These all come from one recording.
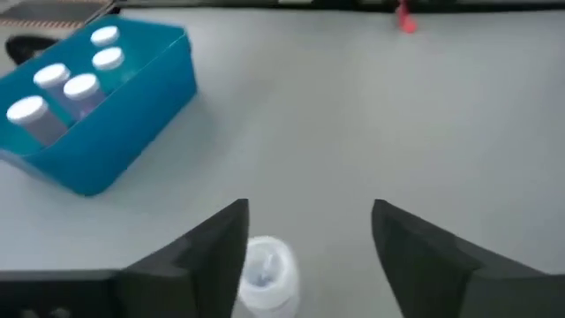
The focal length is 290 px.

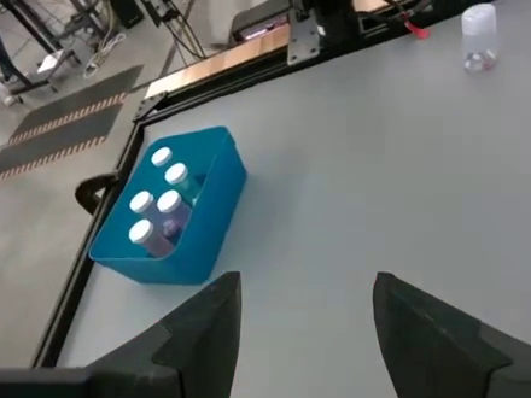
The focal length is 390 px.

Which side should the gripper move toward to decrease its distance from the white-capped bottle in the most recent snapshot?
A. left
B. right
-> B.
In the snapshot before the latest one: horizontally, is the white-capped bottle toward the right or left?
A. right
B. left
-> B.
